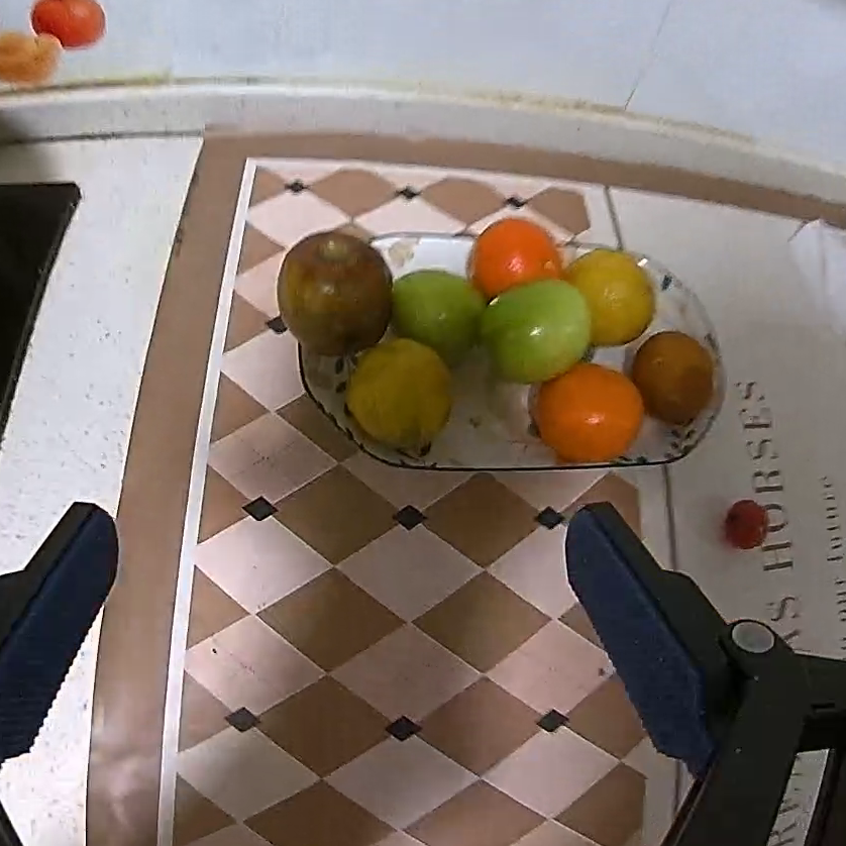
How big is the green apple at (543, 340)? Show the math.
Real span ≈ 5.0 cm
Edges: (517, 286), (559, 373)
Apparent span = sqrt((559 - 517)^2 + (373 - 286)^2) = 97 px
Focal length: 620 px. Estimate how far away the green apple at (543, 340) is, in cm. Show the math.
Depth = focal length * real span / apparent span = 620 * 5.0 / 97 = 32.0 cm
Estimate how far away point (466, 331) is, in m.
0.337
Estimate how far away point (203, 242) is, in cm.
42.3
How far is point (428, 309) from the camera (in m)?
0.336
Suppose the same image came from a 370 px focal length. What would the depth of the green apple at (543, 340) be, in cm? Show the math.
Depth = focal length * real span / apparent span = 370 * 5.0 / 97 = 19.1 cm
